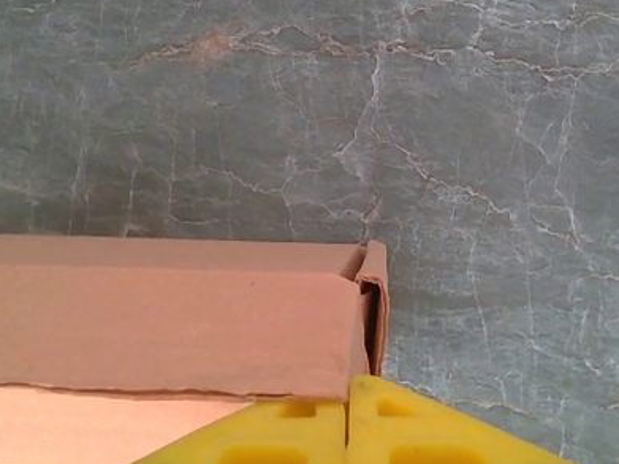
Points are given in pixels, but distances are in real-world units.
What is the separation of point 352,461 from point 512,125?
17.1 cm

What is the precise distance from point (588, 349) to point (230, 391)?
169 millimetres

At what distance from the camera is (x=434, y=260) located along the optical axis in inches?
8.59

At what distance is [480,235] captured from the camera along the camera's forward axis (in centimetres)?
21.6

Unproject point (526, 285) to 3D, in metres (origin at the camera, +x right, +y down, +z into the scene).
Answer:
(0.076, 0.019, 0.215)

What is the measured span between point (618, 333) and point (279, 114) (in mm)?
142

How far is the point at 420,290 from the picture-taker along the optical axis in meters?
0.219

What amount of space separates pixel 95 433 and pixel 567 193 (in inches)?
6.87

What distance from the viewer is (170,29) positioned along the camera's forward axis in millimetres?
227

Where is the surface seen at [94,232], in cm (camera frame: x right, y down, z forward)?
(-7.8, 0.0, 23.3)

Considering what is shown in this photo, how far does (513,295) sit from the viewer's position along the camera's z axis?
21.5cm

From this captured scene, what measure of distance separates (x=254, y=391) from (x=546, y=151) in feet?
0.543

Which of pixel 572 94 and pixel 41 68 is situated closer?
pixel 572 94

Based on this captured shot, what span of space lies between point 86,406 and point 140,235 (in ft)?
0.474

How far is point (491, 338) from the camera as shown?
0.710 ft

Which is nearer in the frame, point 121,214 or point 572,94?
point 572,94

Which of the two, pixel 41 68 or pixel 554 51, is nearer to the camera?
pixel 554 51

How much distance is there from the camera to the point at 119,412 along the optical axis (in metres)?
0.090

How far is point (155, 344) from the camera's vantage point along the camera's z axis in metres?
0.092

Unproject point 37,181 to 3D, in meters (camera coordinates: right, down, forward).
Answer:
(-0.100, -0.019, 0.234)

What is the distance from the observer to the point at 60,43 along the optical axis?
23.2 centimetres
